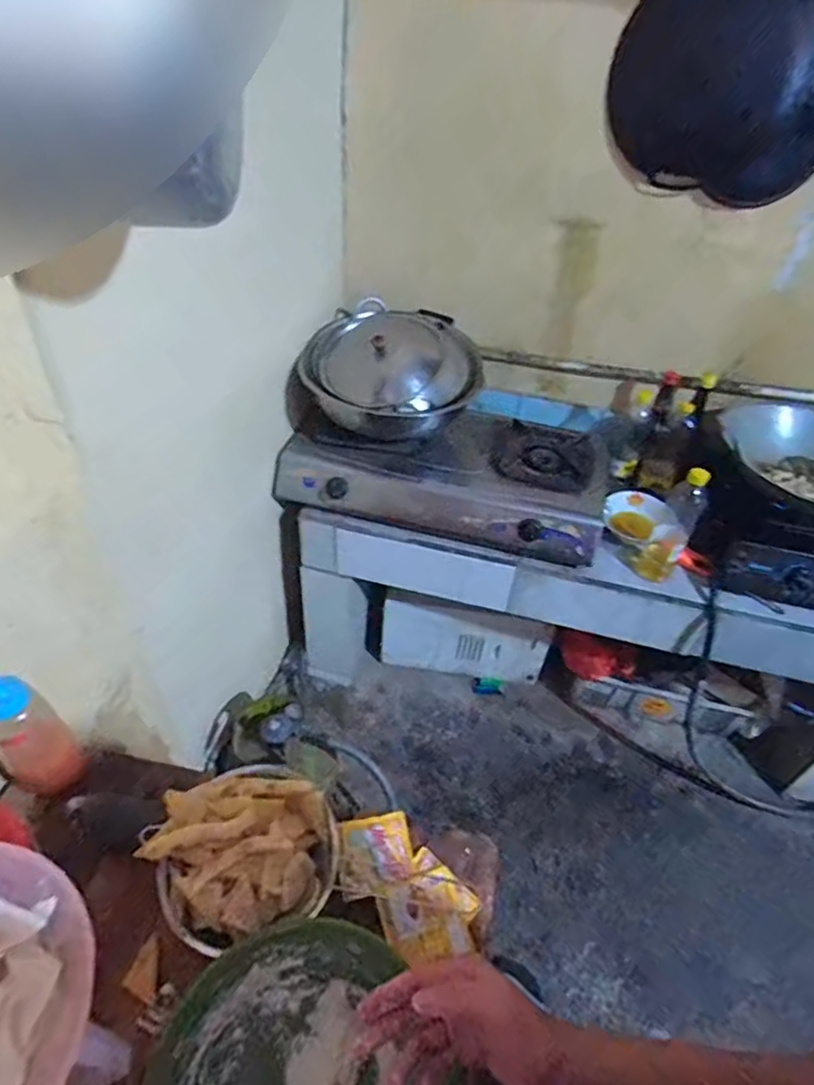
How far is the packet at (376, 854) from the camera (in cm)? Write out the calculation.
Endpoints: (377, 815), (377, 896)
Actual size ≈ 9.0 cm
Size in pixels = 896 - 815 = 81 px
Focal length ≈ 610 px
Distance = focal length × actual size / size in pixels = 610 × 9.0 / 81 = 67.8 cm
